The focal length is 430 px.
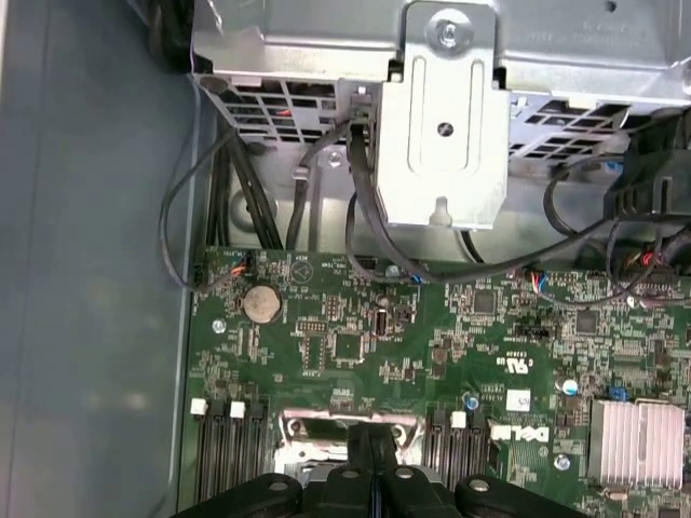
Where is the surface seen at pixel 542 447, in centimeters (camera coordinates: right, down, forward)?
(11.1, 10.2, 23.6)

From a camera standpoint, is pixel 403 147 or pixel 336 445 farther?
pixel 336 445

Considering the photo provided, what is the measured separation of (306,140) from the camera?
24.3 cm

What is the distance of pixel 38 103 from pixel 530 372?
247 millimetres

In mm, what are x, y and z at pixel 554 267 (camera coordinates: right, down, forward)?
(122, 2, 247)

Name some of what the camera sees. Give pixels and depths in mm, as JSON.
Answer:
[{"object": "green circuit board", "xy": [357, 346], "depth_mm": 238}]

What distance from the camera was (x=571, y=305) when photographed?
0.237 meters

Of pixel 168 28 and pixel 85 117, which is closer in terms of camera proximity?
pixel 85 117

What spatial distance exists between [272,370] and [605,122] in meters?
0.203

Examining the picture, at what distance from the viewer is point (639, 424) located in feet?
0.746

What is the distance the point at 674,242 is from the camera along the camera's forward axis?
0.734ft

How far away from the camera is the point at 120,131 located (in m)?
0.161

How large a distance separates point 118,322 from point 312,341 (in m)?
0.102

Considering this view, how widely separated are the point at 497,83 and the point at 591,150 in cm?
9.7

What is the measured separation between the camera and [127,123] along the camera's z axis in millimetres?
167

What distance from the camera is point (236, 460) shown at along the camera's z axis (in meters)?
0.234

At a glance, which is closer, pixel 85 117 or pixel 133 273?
pixel 85 117

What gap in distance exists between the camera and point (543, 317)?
0.238m
